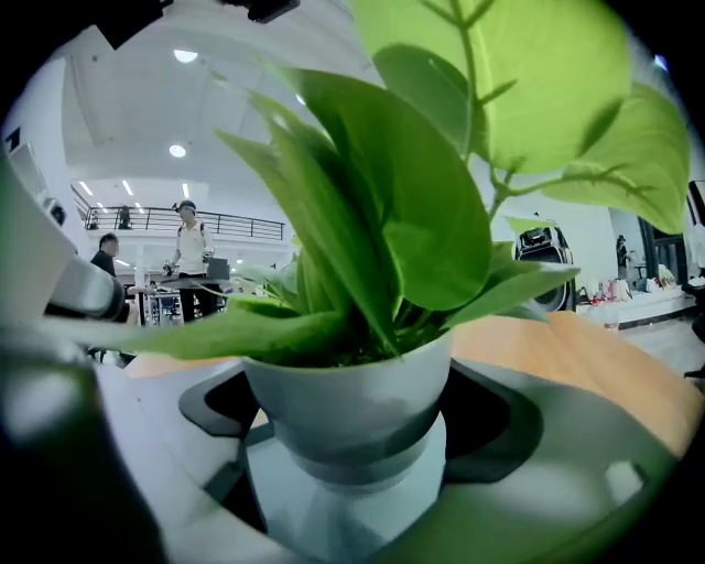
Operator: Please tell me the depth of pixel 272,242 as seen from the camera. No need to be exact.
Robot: 6.15 m
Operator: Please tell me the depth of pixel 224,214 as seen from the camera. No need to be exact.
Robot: 4.94 m
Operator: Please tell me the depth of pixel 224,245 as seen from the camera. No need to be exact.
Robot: 5.01 m
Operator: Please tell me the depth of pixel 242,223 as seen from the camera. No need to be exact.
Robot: 5.41 m
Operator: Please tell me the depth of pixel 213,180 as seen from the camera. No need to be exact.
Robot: 4.30 m
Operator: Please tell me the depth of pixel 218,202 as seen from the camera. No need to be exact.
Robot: 4.74 m
